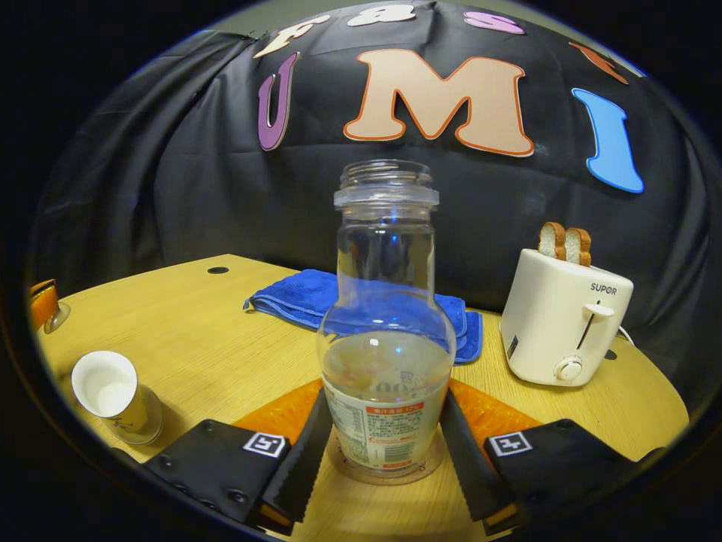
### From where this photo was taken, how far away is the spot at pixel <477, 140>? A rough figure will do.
13 inches

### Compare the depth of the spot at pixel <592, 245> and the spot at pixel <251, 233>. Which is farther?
the spot at pixel <251, 233>

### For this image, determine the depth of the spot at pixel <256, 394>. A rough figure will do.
7 inches

